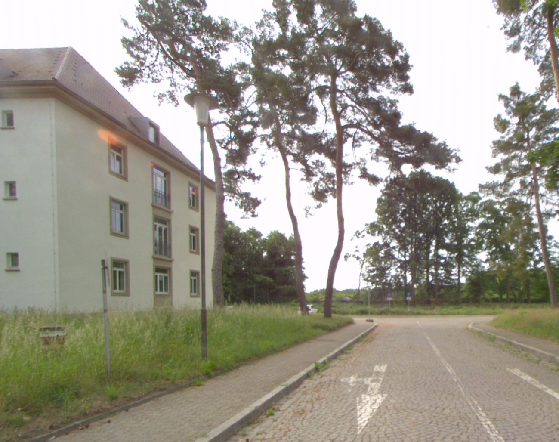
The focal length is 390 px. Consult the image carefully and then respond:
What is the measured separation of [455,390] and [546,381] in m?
2.44

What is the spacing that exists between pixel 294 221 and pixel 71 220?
14.3 metres

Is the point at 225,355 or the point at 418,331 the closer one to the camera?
the point at 225,355

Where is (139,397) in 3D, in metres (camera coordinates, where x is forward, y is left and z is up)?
(6.25, 2.05, -2.65)

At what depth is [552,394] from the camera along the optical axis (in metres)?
5.62

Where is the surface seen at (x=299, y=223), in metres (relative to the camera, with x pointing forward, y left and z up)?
(32.71, -1.85, -0.17)

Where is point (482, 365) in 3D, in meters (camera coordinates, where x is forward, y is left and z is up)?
(8.73, -5.15, -3.57)

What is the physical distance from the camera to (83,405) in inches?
218

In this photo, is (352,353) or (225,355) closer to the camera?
(225,355)

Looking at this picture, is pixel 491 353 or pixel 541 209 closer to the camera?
pixel 491 353

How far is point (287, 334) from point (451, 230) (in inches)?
2686

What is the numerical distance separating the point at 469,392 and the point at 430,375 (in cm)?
163

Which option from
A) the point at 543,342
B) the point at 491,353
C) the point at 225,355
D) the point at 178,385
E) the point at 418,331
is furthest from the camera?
the point at 418,331

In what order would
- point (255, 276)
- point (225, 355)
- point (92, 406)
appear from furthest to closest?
point (255, 276) → point (225, 355) → point (92, 406)

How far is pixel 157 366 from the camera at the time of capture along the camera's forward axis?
26.0ft

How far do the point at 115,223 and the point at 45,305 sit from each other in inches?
246

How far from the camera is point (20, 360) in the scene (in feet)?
19.0

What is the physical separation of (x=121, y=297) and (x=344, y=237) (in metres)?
13.8

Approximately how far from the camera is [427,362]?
9.60 m

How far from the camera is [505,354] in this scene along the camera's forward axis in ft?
34.8

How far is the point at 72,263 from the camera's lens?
23639 millimetres

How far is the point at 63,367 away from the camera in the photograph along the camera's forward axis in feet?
20.0

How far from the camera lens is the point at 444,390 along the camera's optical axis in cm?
627
